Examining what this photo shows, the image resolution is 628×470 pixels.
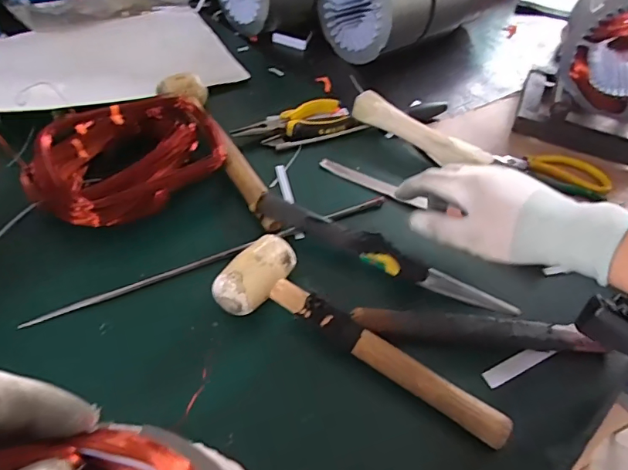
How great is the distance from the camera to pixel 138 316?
0.41 meters

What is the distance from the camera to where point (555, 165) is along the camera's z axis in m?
0.57

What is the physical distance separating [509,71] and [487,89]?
0.13 metres

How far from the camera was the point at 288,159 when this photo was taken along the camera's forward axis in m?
0.55

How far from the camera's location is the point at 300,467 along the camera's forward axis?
13.92 inches

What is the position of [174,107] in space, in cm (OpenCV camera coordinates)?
(-15.9, -14.4, 51.8)

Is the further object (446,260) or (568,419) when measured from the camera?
(446,260)

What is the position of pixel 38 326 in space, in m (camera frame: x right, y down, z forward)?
(-0.237, 0.079, 0.392)

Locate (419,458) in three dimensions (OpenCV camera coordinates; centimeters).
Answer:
(8.2, 17.6, 35.9)

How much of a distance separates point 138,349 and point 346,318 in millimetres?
176

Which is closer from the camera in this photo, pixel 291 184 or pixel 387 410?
pixel 387 410

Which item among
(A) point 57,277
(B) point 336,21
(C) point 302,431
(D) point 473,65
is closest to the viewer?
(C) point 302,431

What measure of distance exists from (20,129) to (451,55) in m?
0.70

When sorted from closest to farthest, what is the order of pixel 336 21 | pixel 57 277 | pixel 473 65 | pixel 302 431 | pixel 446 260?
pixel 302 431
pixel 57 277
pixel 446 260
pixel 336 21
pixel 473 65

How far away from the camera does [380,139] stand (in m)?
0.59

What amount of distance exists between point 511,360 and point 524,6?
86.8cm

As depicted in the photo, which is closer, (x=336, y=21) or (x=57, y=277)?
(x=57, y=277)

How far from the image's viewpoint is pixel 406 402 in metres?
0.37

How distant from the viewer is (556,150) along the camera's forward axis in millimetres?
619

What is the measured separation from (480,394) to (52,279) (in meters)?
0.40

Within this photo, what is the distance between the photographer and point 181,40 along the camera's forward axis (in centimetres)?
69.8

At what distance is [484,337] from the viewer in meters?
0.40

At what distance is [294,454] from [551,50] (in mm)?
794
